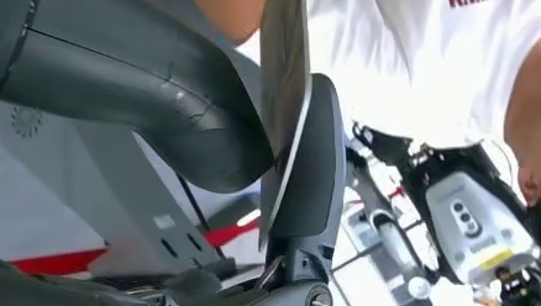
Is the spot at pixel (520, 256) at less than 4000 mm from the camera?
Yep

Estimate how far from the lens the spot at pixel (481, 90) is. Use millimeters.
About 804 mm.

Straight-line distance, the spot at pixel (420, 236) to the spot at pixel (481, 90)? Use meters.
Around 1.378 m, point to point.

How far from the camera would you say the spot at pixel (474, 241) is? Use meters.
It's 1.766 m away.

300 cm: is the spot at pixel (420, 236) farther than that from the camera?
Nope

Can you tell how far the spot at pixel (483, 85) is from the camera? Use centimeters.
Roughly 80.3 cm.

